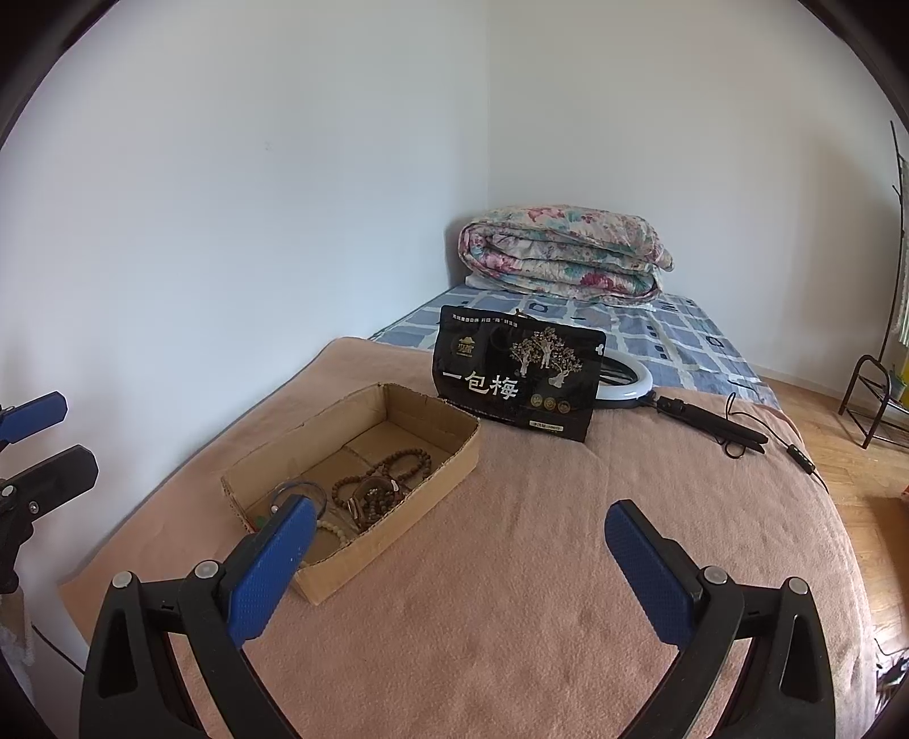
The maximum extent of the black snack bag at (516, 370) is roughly 0.23 m.
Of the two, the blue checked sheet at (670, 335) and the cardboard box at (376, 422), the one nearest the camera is the cardboard box.
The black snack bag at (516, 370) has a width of 0.15 m.
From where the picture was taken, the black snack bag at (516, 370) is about 0.47 m away.
